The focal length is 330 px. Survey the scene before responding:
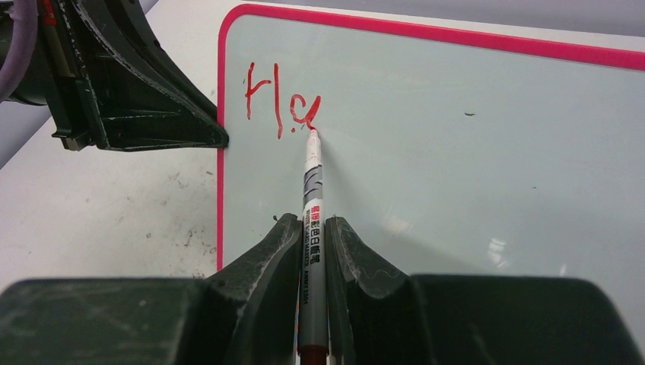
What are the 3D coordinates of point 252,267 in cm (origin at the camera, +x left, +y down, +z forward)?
(1.7, 2.2, 8.5)

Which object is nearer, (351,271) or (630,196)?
(351,271)

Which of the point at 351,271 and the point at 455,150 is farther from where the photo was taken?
the point at 455,150

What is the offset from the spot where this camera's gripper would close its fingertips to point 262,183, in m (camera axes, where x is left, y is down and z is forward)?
(0.036, -0.017, 0.079)

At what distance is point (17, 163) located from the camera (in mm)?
551

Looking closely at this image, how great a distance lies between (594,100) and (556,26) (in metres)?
0.425

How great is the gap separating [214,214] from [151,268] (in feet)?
0.318

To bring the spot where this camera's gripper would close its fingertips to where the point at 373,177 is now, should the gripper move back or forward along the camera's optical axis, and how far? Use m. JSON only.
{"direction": "forward", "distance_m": 0.035}

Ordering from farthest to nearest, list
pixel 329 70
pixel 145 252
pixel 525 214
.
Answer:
pixel 145 252, pixel 329 70, pixel 525 214

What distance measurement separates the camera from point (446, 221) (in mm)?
170

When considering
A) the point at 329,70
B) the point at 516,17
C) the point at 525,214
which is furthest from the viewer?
the point at 516,17

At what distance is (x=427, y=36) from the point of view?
150 mm

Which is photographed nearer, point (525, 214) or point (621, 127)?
point (621, 127)

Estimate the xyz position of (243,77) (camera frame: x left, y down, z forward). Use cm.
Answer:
(4.8, -6.6, 20.9)

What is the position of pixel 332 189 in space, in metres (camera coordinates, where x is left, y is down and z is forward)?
(-0.008, 0.005, 0.200)

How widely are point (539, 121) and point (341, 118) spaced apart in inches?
3.66

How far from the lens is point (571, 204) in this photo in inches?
5.56

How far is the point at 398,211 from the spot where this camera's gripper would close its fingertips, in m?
0.057

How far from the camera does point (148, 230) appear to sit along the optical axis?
42.3 cm

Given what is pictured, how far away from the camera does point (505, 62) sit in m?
0.139

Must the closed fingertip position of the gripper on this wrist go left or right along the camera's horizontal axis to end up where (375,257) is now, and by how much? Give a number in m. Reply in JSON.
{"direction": "right", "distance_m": 0.019}

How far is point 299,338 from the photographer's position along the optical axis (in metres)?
0.097

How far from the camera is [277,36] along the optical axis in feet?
0.618

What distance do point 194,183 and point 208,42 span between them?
0.991 feet

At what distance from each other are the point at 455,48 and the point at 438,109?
0.091 feet

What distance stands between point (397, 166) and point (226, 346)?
0.482 ft

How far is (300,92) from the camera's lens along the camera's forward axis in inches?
7.53
